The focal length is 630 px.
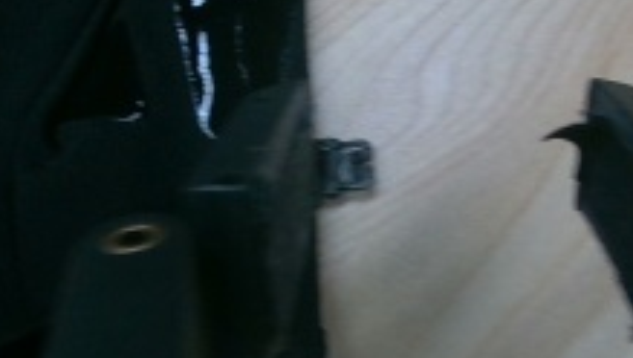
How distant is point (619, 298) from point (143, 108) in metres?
0.109

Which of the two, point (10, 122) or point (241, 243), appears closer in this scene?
point (241, 243)

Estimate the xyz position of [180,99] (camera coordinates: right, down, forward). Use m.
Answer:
(-0.029, -0.017, 0.141)

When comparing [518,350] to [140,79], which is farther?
[140,79]

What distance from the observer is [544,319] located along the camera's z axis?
12.4 centimetres

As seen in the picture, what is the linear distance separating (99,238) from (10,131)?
0.246ft

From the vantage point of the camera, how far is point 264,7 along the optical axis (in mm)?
151

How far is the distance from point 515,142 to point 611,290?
0.124 ft

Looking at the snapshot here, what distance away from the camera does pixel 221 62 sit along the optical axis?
0.475 ft

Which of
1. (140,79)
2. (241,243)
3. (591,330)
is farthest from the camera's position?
(140,79)

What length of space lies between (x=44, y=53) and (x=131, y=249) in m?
0.089

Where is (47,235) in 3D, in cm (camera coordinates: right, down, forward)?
(-5.2, 1.1, 13.3)

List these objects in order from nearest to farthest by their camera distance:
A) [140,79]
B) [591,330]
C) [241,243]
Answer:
1. [241,243]
2. [591,330]
3. [140,79]

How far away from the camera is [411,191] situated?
5.42 inches

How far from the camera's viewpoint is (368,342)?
12.7 centimetres

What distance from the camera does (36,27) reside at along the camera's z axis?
0.150 m

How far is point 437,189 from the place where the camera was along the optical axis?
13.7 cm

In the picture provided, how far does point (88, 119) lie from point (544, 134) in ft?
0.329

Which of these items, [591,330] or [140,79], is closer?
[591,330]

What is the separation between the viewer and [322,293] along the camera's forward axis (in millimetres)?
132

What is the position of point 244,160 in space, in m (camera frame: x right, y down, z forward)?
(-0.009, -0.002, 0.082)

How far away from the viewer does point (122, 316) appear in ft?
0.217

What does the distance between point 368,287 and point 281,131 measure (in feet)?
0.172
